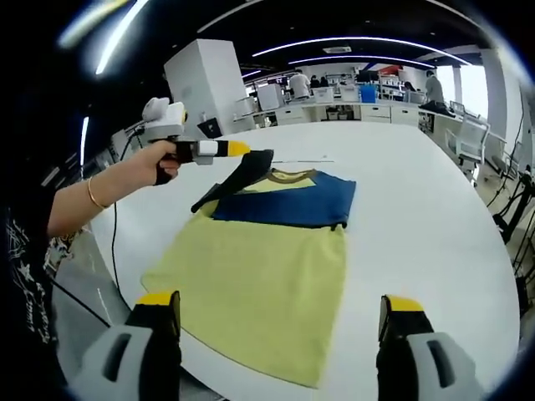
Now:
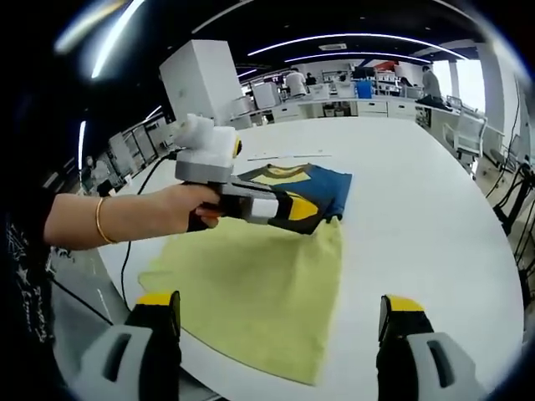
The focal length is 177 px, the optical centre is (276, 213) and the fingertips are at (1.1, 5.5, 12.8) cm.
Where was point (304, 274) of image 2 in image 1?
[308, 280]
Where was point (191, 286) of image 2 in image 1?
[192, 289]
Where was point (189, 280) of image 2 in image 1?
[190, 282]
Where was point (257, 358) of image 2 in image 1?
[257, 360]
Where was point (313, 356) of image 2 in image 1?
[315, 359]
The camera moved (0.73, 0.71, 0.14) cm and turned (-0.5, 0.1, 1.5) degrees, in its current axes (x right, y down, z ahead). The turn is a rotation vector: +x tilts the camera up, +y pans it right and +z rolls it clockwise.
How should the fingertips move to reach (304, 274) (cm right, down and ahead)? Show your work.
Same point in image 1: (308, 280)
Lens distortion: small
With the camera's turn undone = (308, 280) rotated by (0.5, -0.1, -1.5) degrees = (309, 277)
Shift in x = 309 - 304 = 5 px, too small to triangulate
Depth ≈ 22.0 cm
Right of the camera ≈ 3.6 cm
Down from the camera ≈ 8.0 cm
Offset = (right, down, depth) - fingertips = (3.6, 8.0, 22.0) - (1.1, 5.5, 12.8) = (2.5, 2.5, 9.2) cm
Between the fingers? no
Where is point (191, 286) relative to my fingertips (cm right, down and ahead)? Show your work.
Same point in image 1: (192, 289)
Lens distortion: too large to triangulate
Depth ≈ 24.0 cm
Right of the camera ≈ -13.7 cm
Down from the camera ≈ 11.8 cm
Offset = (right, down, depth) - fingertips = (-13.7, 11.8, 24.0) - (1.1, 5.5, 12.8) = (-14.8, 6.3, 11.2) cm
Between the fingers? no
